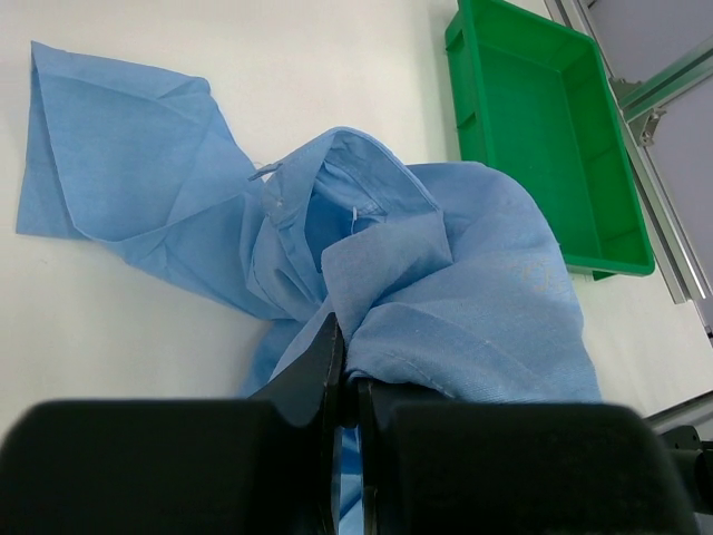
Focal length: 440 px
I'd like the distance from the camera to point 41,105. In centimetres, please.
Looks like 35.7 centimetres.
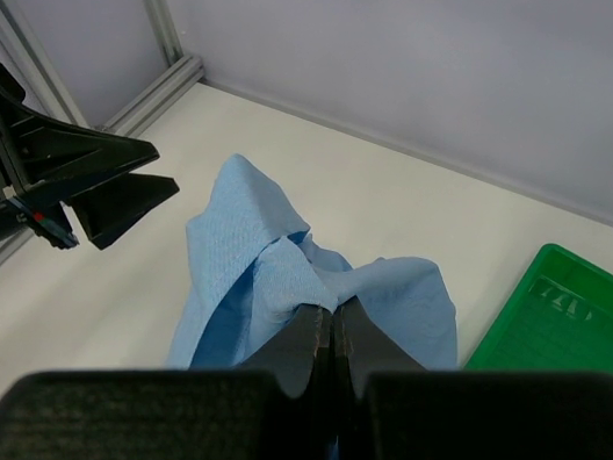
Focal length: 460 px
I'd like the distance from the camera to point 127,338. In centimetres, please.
Looks like 63.4 centimetres.
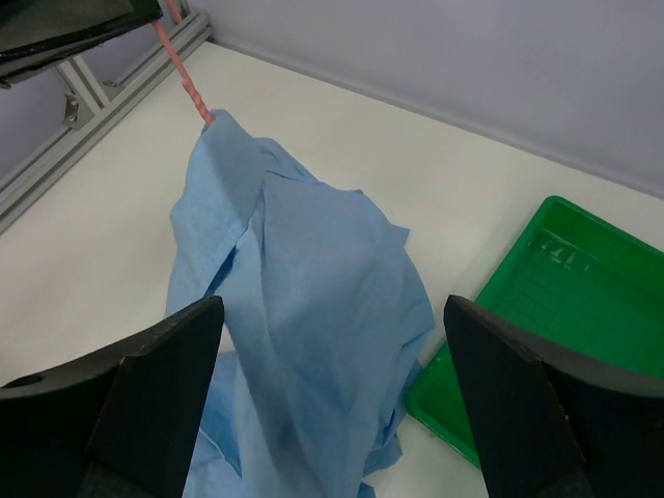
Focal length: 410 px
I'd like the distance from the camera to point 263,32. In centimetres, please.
Looks like 79.2 centimetres.
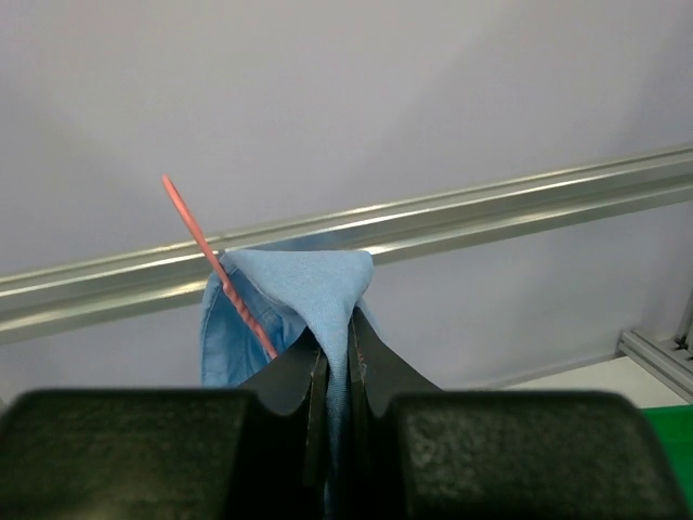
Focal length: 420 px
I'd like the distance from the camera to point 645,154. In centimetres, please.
Looks like 27.7 centimetres.
